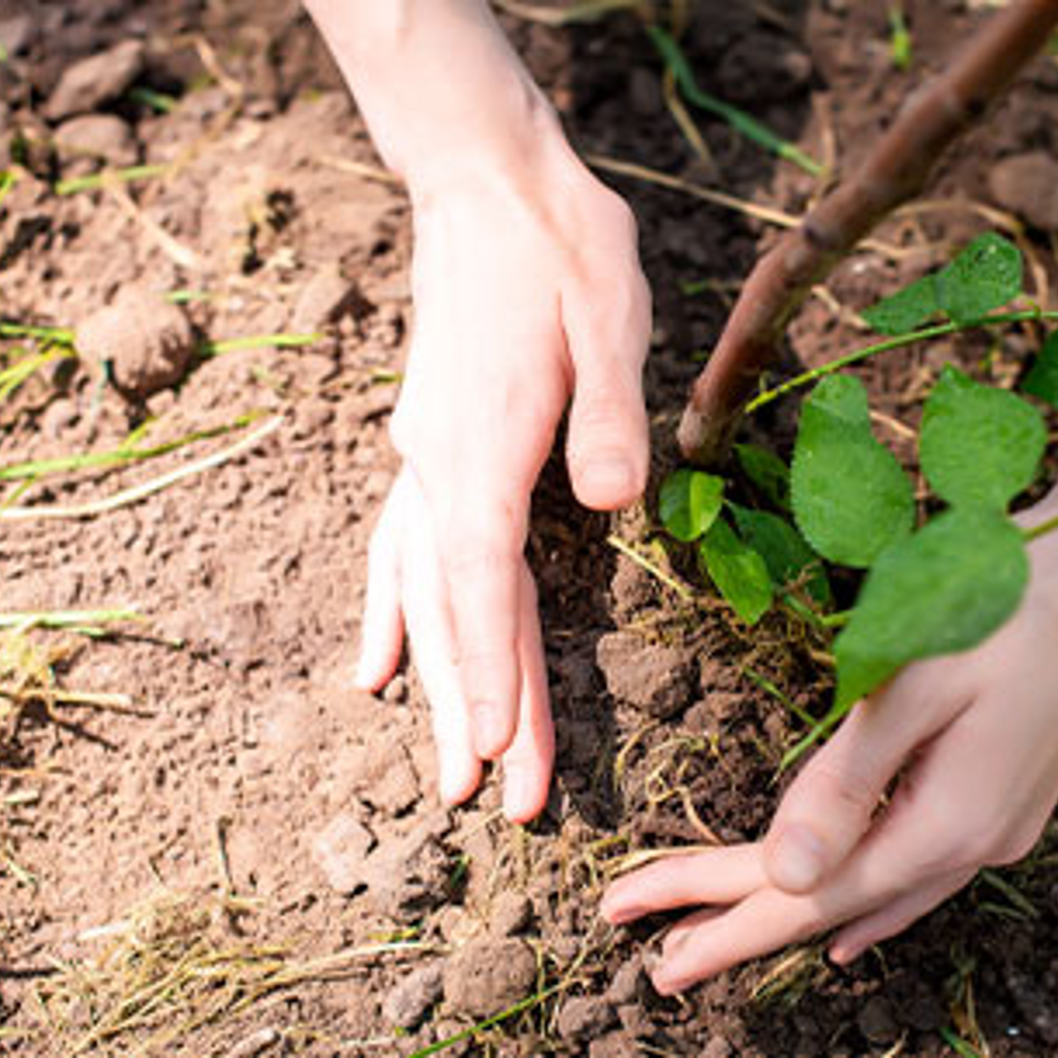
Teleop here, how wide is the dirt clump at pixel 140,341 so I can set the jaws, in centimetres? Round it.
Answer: 3 centimetres
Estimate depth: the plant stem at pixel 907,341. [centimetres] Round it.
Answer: 56 centimetres
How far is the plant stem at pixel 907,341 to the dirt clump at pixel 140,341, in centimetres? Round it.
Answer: 25 centimetres
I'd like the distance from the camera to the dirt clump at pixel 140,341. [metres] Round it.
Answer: 0.66 metres
